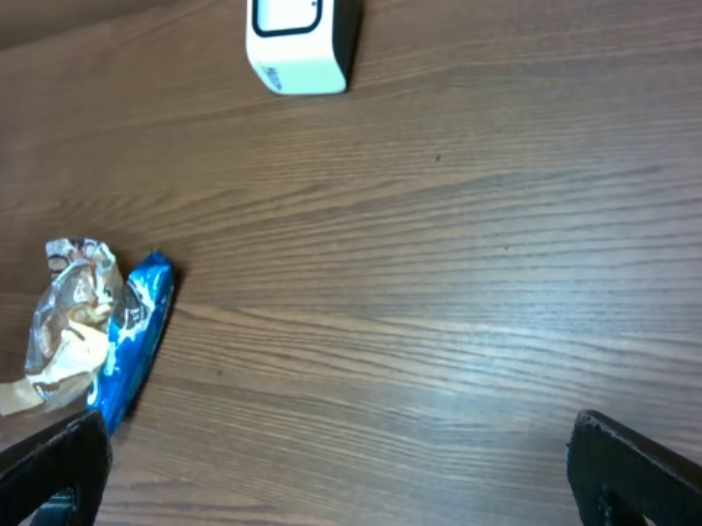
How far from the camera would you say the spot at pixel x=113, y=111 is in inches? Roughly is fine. 23in
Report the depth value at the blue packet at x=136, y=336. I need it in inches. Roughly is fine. 18in
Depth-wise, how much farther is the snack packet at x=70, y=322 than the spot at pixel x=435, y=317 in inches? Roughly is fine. 3in
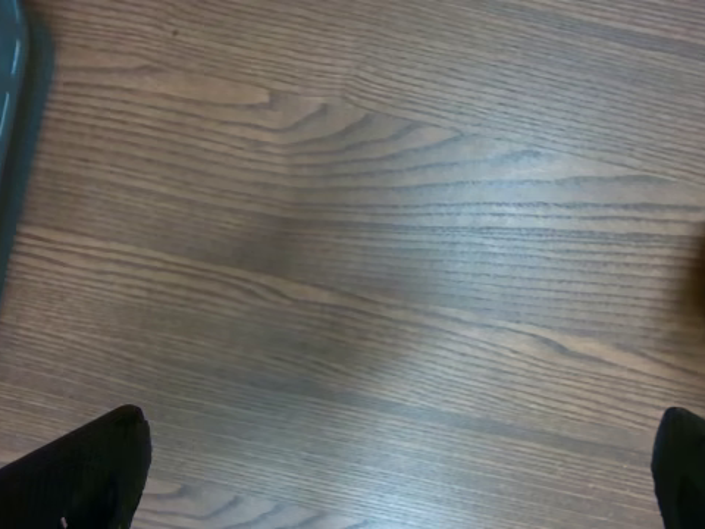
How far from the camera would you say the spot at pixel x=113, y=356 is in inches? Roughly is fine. 14in
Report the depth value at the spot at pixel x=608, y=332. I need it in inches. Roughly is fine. 13in
